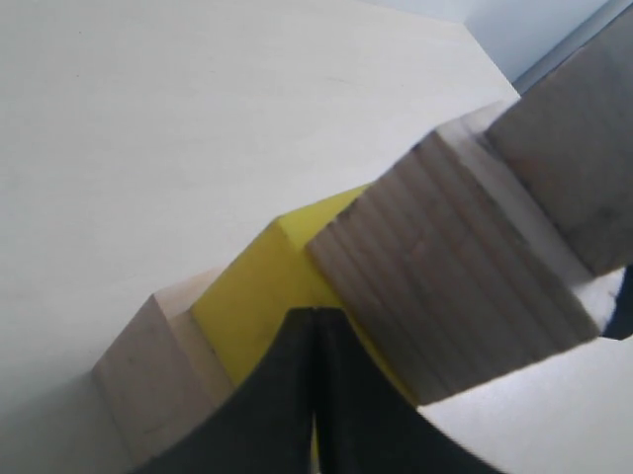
| point 279,364 depth estimate | 8.8 cm |
| point 575,188 z distance from camera | 9.9 cm |
| depth excess of point 14,432 over point 468,216 | 8.7 cm |
| 3D dist point 14,432 to point 468,216 | 18.8 cm |
| point 195,370 or point 586,157 farther away | Point 195,370 |
| 3D dist point 195,370 to point 575,188 | 12.4 cm |
